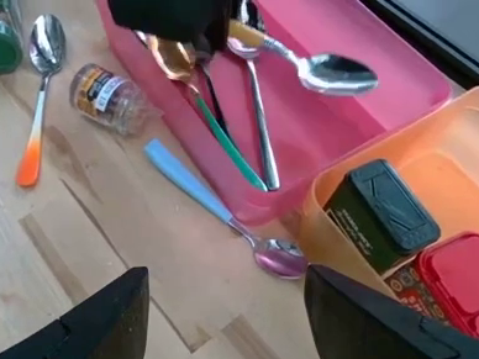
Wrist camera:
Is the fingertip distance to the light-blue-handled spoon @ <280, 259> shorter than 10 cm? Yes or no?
No
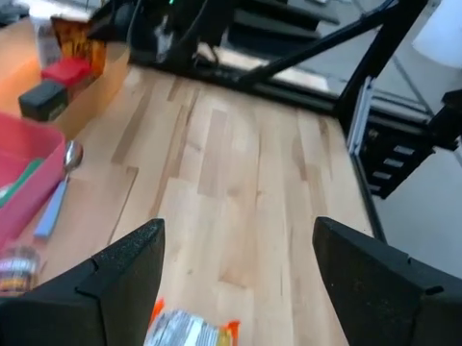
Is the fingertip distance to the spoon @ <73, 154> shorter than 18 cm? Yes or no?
No
